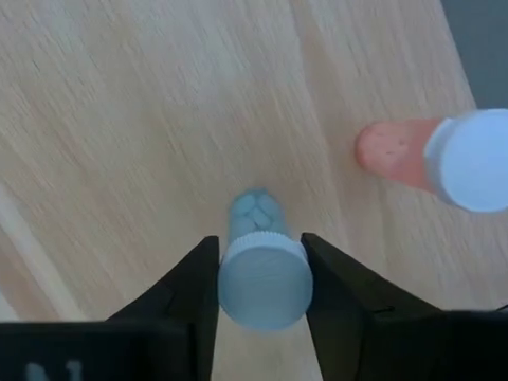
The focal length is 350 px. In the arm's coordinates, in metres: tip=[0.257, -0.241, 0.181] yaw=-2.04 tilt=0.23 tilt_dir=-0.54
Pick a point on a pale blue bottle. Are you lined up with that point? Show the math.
Pale blue bottle: pixel (261, 269)
Where the gripper would land: (254, 252)
Error right in the image ~ 0.000 m
Error up in the image ~ 0.002 m
Image right, in the arm's axes = (cos(yaw), sin(yaw)) = (cos(-2.04), sin(-2.04)) = (-0.452, -0.892)
Image up, in the arm's axes = (-sin(yaw), cos(yaw)) = (0.892, -0.452)
Move = error right * image right + error up * image up = 0.000 * (-0.452, -0.892) + 0.002 * (0.892, -0.452) = (0.002, -0.001) m
Target = tip + move = (0.257, -0.241) + (0.002, -0.001) = (0.259, -0.242) m
Distance to move = sqrt(0.002**2 + (-0.001)**2) = 0.002 m
Lined up (within 0.02 m)? 0.002 < 0.02, so yes
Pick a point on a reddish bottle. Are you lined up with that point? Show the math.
Reddish bottle: pixel (455, 157)
Where the gripper would land: (254, 252)
Error right in the image ~ 0.049 m
Error up in the image ~ 0.030 m
Image right, in the arm's axes = (cos(yaw), sin(yaw)) = (cos(-2.04), sin(-2.04)) = (-0.452, -0.892)
Image up, in the arm's axes = (-sin(yaw), cos(yaw)) = (0.892, -0.452)
Move = error right * image right + error up * image up = 0.049 * (-0.452, -0.892) + 0.030 * (0.892, -0.452) = (0.005, -0.057) m
Target = tip + move = (0.257, -0.241) + (0.005, -0.057) = (0.262, -0.298) m
Distance to move = sqrt(0.005**2 + (-0.057)**2) = 0.057 m
Lined up (within 0.02 m)? 0.057 >= 0.02, so no
